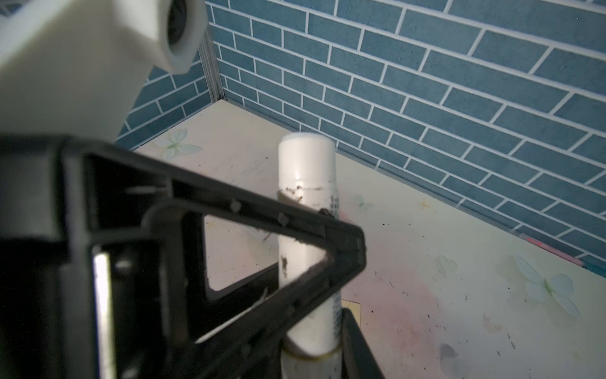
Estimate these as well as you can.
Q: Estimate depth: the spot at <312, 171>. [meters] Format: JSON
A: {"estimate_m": 0.08}
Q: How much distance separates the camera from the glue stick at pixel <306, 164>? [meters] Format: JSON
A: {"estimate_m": 0.08}
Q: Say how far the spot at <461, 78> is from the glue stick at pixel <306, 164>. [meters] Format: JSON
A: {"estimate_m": 0.45}
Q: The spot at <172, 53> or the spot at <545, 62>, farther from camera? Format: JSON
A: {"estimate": "spot at <545, 62>"}
